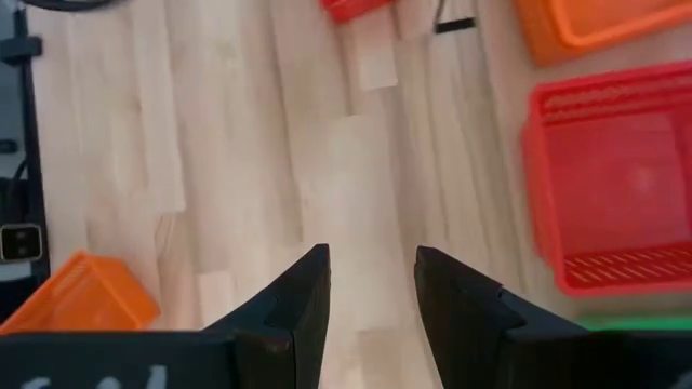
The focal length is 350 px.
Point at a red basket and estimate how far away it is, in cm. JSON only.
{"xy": [609, 129], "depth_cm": 24.4}
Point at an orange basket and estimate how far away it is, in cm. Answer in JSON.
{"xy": [92, 298], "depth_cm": 43.2}
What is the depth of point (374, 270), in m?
0.394
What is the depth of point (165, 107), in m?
0.435
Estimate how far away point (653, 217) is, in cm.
23.4
